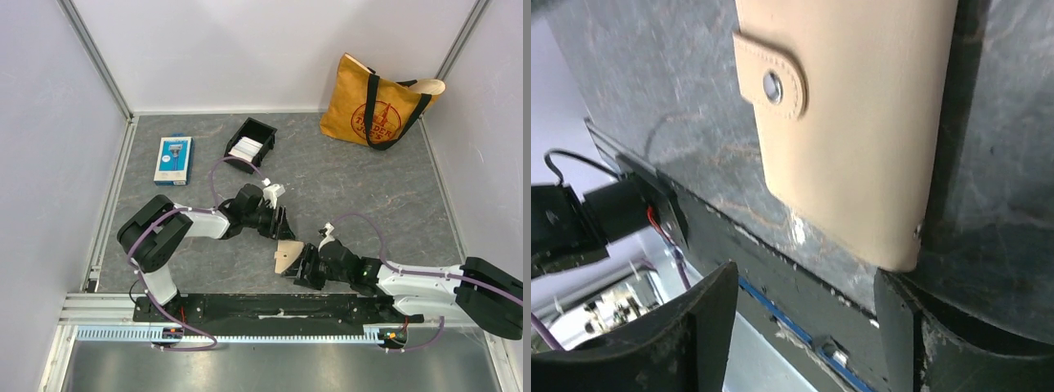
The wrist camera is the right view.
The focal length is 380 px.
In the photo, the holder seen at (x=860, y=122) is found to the right of the gripper.
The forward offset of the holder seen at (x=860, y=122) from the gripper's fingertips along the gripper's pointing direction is 5 millimeters.
